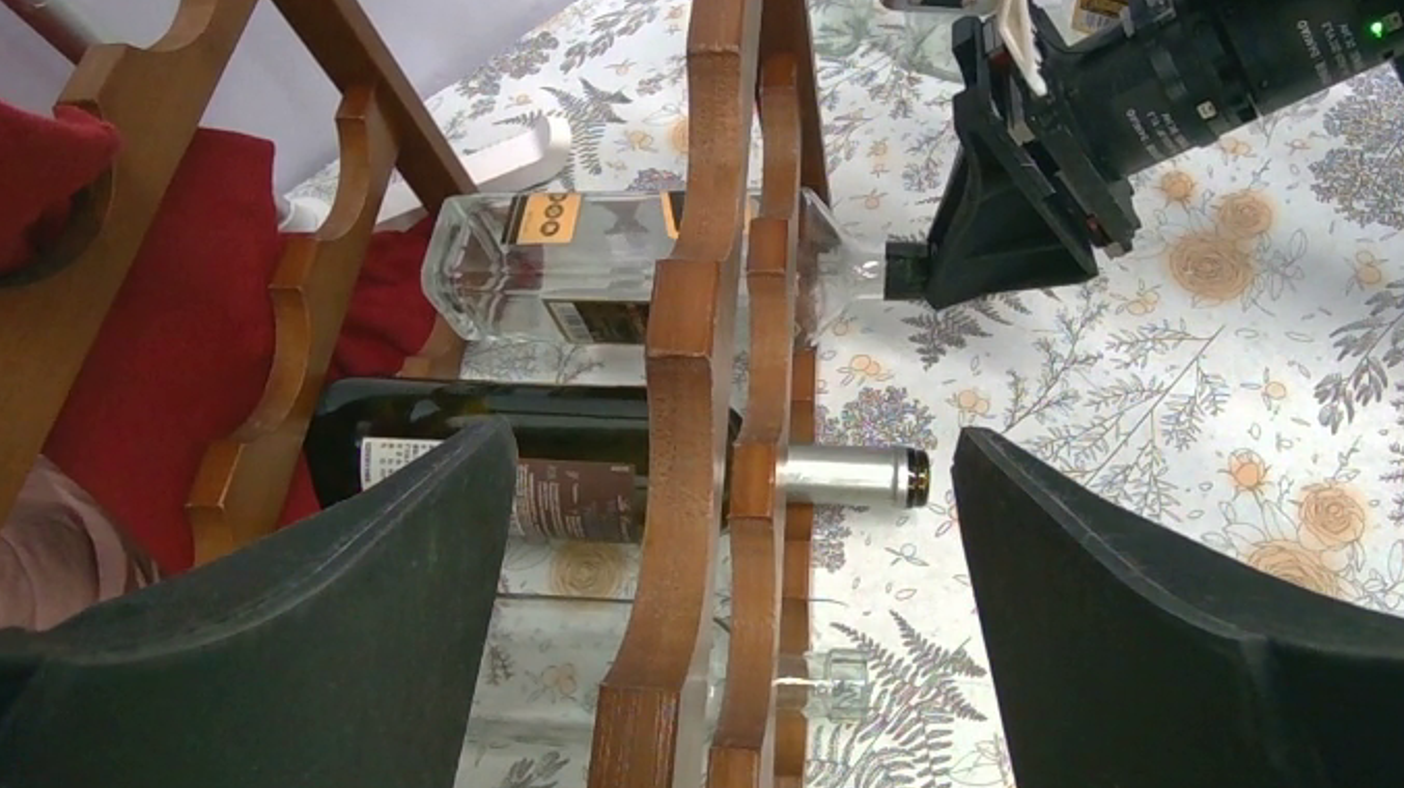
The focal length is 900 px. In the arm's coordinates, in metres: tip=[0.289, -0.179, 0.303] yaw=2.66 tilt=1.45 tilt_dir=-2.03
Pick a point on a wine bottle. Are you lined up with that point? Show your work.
Wine bottle: at (382, 419)
Going straight down, the gripper lands at: (845, 718)
Error right in the image ≈ -0.200 m
Error up in the image ≈ 0.122 m
Image right, in the arm's axes = (cos(yaw), sin(yaw)) = (cos(2.66), sin(2.66)) = (-0.886, 0.463)
Image up, in the arm's axes = (-sin(yaw), cos(yaw)) = (-0.463, -0.886)
Move = error right × image right + error up × image up = -0.200 × (-0.886, 0.463) + 0.122 × (-0.463, -0.886) = (0.121, -0.201) m
Goal = tip + move = (0.289, -0.179) + (0.121, -0.201) = (0.410, -0.380) m
Length of the move = √(0.121² + (-0.201)²) = 0.235 m
Lined up (within 0.02 m)? 0.235 ≥ 0.02, so no
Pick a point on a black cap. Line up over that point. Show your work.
Black cap: at (909, 254)
Going straight down, the gripper lands at: (845, 718)
Error right in the image ≈ 0.045 m
Error up in the image ≈ 0.196 m
Image right, in the arm's axes = (cos(yaw), sin(yaw)) = (cos(2.66), sin(2.66)) = (-0.886, 0.463)
Image up, in the arm's axes = (-sin(yaw), cos(yaw)) = (-0.463, -0.886)
Move = error right × image right + error up × image up = 0.045 × (-0.886, 0.463) + 0.196 × (-0.463, -0.886) = (-0.131, -0.153) m
Goal = tip + move = (0.289, -0.179) + (-0.131, -0.153) = (0.158, -0.332) m
Length of the move = √((-0.131)² + (-0.153)²) = 0.201 m
Lined up before moving (within 0.02 m)? 0.201 ≥ 0.02, so no
